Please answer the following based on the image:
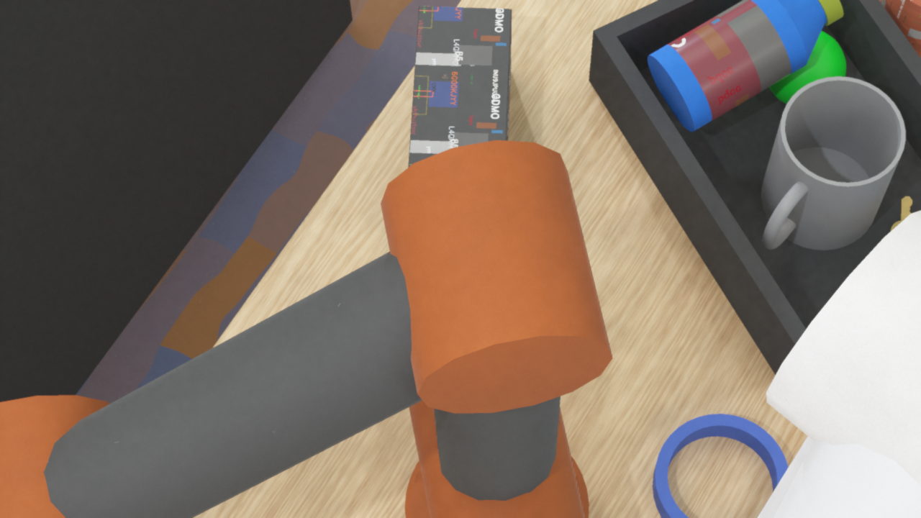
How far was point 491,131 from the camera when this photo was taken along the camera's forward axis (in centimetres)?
134.9

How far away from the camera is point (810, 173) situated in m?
1.309

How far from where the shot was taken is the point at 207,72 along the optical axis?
1.907 m

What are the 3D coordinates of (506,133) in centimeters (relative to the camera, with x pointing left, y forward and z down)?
(-3.4, 136.4, -9.1)

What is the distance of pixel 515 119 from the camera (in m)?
1.455

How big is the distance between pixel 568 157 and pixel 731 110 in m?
0.132

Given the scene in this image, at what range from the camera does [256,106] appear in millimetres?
2070

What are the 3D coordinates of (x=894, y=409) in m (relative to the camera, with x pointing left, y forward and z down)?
(-0.169, 0.735, 0.059)

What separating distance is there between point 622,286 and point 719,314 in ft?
0.242

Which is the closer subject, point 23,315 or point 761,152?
point 761,152

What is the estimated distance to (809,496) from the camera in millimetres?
766

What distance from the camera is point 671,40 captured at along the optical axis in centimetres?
144.9

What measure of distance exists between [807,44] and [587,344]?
0.535 meters

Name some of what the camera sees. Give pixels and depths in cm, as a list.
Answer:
- bottle (737, 55): 134.6 cm
- mug (835, 149): 143.0 cm

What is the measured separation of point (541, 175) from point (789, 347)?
444mm

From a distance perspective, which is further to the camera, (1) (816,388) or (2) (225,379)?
(2) (225,379)

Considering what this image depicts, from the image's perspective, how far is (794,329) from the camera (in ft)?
4.263

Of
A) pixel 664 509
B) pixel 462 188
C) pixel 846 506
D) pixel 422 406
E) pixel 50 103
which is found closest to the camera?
pixel 846 506
